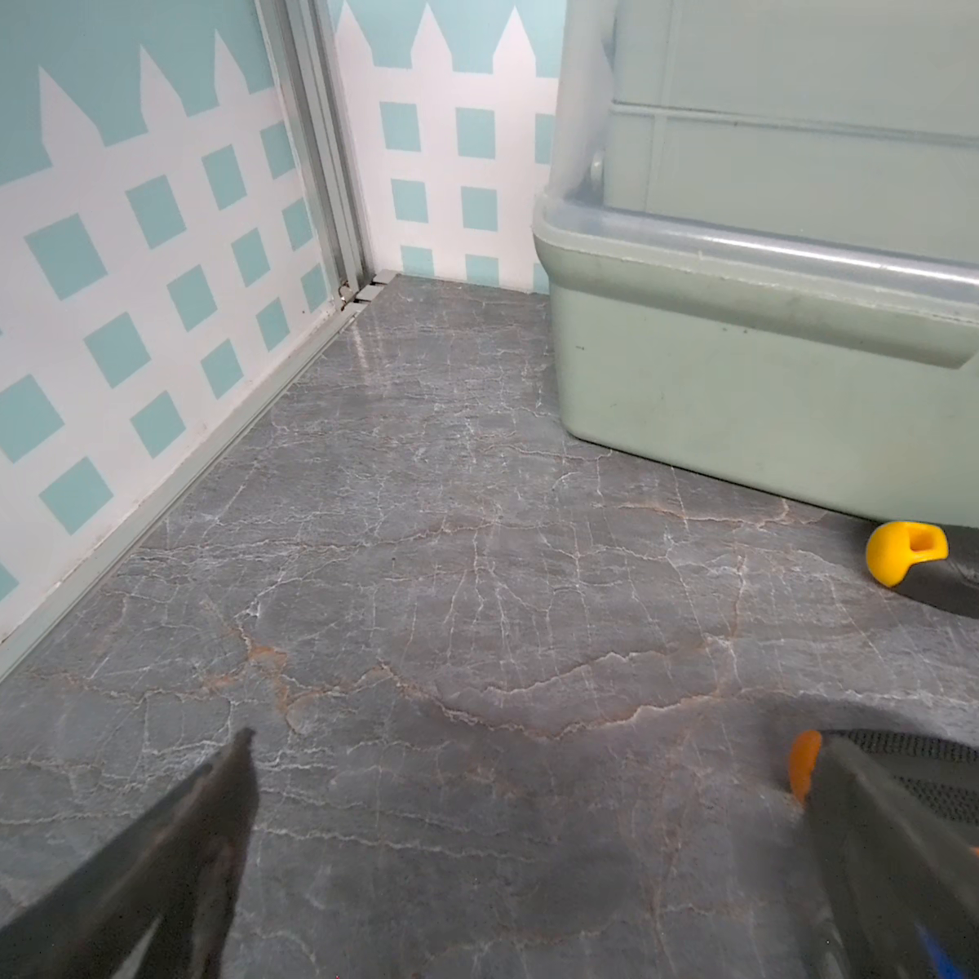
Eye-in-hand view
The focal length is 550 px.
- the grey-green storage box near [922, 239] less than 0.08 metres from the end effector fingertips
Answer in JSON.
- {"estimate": false}
